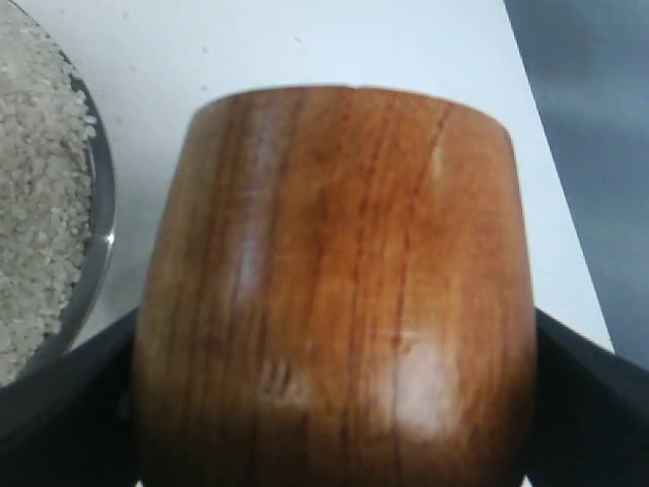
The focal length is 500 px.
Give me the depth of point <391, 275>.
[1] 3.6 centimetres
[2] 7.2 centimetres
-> 2
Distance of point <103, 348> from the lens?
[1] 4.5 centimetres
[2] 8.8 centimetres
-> 2
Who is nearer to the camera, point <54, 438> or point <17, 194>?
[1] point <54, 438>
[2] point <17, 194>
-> 1
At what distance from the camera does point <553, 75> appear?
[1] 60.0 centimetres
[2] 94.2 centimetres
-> 1
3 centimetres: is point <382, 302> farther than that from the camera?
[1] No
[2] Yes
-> 2
